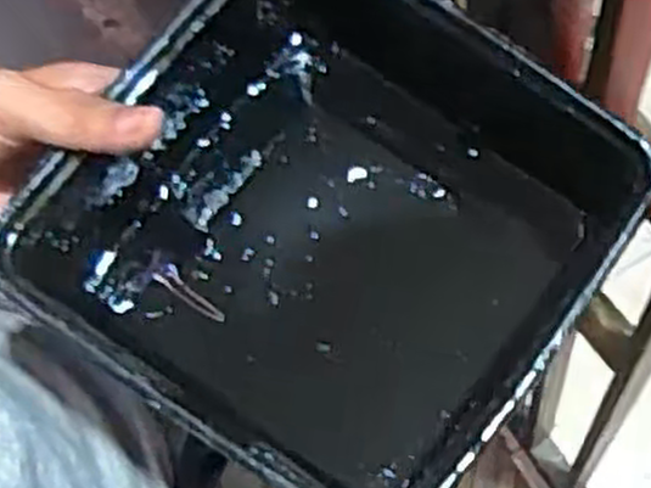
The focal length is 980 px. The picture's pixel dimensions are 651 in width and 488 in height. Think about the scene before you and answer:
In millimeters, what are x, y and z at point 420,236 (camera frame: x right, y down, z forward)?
(44, -3, 451)

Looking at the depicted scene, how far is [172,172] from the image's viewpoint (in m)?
0.46

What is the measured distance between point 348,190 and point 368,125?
3.3cm

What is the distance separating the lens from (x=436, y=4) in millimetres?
413

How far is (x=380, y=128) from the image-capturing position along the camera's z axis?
47.1cm

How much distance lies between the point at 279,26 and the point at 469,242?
5.25 inches

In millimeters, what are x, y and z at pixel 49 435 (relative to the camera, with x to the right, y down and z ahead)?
(-117, 83, 443)

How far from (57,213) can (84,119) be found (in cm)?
4.1

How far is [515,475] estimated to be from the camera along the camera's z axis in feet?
4.70

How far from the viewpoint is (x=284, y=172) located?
1.515 feet

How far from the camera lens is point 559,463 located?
4.422 ft

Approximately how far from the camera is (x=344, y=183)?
0.46 meters

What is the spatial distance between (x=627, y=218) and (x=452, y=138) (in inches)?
4.49

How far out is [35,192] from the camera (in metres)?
0.40

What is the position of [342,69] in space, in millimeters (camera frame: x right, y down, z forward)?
(9, -81, 476)

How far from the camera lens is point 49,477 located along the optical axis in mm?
429

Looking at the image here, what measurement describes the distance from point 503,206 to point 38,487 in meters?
0.23
